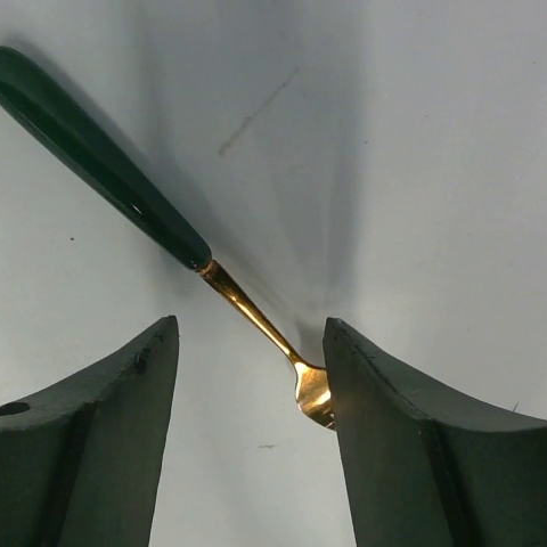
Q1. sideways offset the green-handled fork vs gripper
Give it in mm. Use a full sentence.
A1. I need to move sideways to line up with the green-handled fork, and the move is 63 millimeters to the left.

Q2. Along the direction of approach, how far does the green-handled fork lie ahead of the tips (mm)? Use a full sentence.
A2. The approach depth from the fingertips to the green-handled fork is about 35 millimeters.

